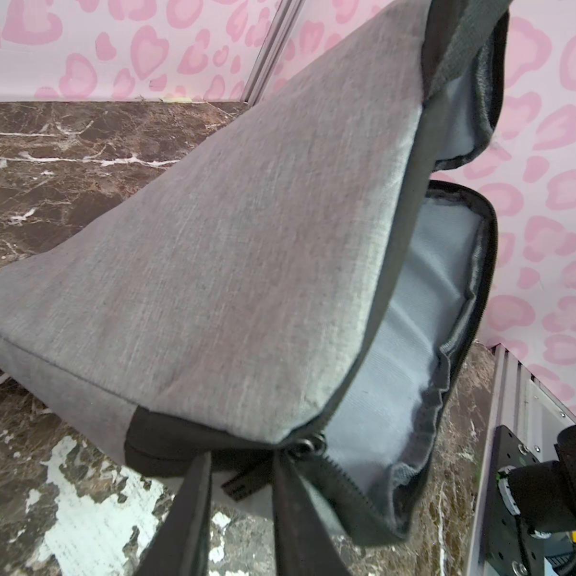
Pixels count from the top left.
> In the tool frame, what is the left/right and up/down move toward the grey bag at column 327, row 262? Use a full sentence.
Along its own axes, the gripper should go toward the grey bag at column 327, row 262 by 26 mm to the right and 50 mm up.
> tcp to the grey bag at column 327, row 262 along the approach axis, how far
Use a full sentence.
For the fingertips to be even with the grey bag at column 327, row 262, the arm must advance 28 mm.
